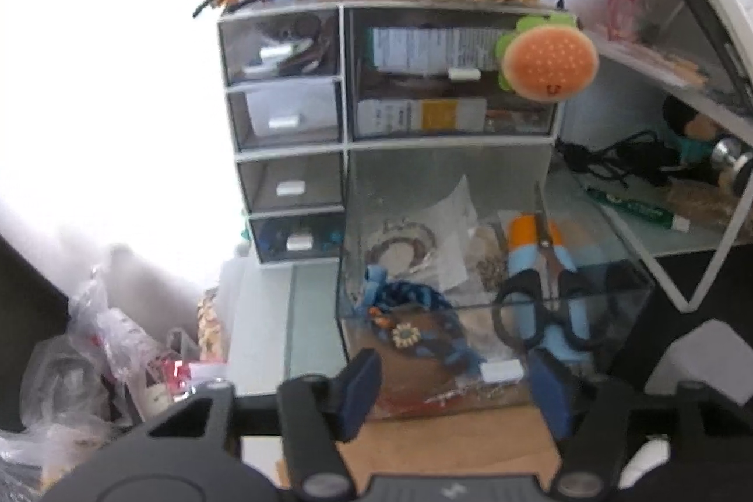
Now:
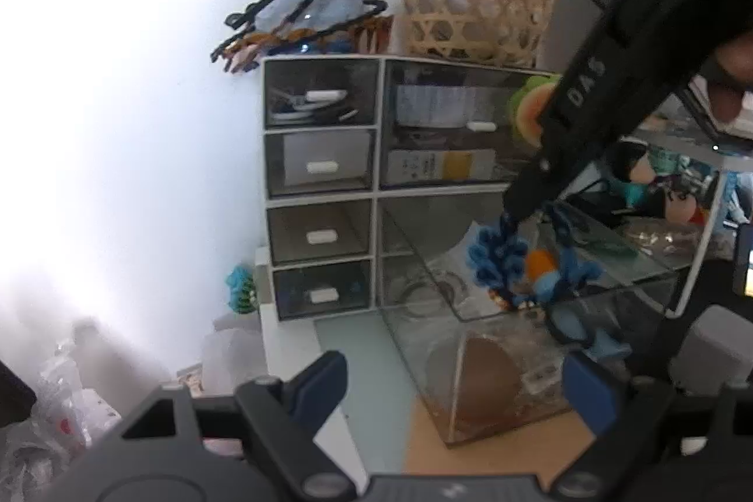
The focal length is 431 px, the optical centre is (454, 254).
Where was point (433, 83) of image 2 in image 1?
[412, 26]
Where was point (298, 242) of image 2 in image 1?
[272, 192]
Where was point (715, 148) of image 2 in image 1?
out of view
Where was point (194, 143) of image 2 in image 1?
[207, 83]
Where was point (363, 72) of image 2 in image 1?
[329, 20]
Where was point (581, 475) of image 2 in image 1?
on the gripper
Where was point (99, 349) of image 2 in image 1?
[132, 269]
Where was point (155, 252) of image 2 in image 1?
[178, 184]
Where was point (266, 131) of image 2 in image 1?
[227, 89]
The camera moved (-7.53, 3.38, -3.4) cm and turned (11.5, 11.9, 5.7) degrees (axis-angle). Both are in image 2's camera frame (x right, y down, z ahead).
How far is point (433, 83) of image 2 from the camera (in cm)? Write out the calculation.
Same point in image 1: (412, 26)
Lens distortion: too large to triangulate
Depth ≈ 27.8 cm
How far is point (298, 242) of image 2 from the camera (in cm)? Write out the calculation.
Same point in image 1: (272, 192)
Lens distortion: too large to triangulate
Depth ≈ 27.8 cm
